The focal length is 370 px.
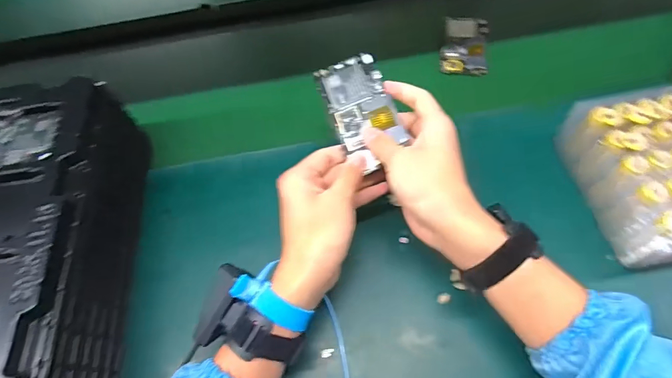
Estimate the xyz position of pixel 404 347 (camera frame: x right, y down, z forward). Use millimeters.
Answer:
(67, 156, 368)

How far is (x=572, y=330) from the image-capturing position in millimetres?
269

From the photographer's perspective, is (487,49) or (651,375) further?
(487,49)

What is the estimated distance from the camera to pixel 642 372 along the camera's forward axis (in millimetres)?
248

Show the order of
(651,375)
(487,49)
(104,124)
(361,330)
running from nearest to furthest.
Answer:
(651,375), (361,330), (104,124), (487,49)

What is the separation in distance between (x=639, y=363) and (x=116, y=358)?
45.0cm

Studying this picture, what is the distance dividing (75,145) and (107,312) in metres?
0.177

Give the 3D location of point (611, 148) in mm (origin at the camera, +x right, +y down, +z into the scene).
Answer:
(280, -41, 380)

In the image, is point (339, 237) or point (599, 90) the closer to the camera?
point (339, 237)

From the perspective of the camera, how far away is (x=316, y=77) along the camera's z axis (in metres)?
0.407

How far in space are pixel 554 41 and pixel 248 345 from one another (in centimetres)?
61.7

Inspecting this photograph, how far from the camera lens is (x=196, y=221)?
48.6 centimetres

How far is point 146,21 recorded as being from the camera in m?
0.675

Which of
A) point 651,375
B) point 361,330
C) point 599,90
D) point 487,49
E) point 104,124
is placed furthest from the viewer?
point 487,49

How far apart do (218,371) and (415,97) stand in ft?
0.976

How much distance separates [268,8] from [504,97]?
1.501ft

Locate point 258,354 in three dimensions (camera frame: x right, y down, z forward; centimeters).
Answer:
(-6.3, 13.3, 30.0)

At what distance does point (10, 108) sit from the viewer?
0.431 m

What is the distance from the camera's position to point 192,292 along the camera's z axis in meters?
0.471

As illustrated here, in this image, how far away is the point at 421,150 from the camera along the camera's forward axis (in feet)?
1.062

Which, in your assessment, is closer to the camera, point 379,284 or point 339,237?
point 339,237

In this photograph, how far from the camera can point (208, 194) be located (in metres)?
0.502

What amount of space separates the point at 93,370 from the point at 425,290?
1.075 feet
